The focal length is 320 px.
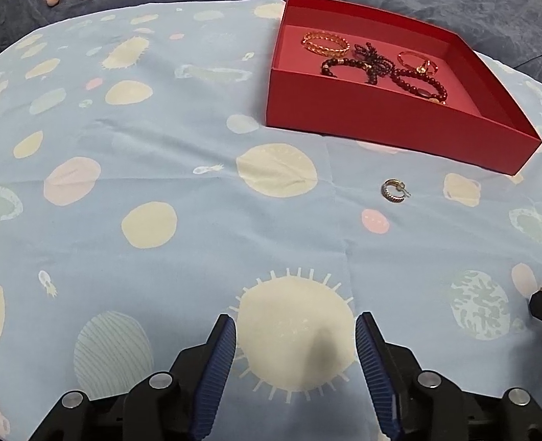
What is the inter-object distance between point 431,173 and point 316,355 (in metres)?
0.165

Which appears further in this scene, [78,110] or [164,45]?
[164,45]

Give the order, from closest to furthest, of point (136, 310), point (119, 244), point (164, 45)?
point (136, 310) → point (119, 244) → point (164, 45)

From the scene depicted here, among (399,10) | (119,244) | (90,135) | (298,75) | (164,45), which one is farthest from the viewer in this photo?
(399,10)

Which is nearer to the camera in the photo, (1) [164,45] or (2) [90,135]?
(2) [90,135]

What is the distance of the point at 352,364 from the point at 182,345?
0.084 metres

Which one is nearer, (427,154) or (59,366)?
(59,366)

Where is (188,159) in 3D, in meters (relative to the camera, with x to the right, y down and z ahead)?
(-0.056, -0.042, 0.207)

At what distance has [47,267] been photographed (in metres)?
0.155

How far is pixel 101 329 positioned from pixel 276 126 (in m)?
0.179

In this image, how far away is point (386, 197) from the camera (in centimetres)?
20.1

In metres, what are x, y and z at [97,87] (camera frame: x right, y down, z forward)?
(-0.174, -0.133, 0.260)

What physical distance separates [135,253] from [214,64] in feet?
0.699

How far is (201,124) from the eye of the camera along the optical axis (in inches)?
9.00

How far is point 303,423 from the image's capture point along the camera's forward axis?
0.396ft

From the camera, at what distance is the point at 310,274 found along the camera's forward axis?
0.544ft

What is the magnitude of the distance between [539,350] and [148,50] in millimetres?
455

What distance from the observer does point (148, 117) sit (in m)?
0.232

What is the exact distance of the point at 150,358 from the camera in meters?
0.134

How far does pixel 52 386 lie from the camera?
117 mm

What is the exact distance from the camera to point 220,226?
17.9 centimetres

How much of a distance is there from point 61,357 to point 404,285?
0.638ft

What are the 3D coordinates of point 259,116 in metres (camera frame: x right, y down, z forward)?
(-0.010, -0.081, 0.238)
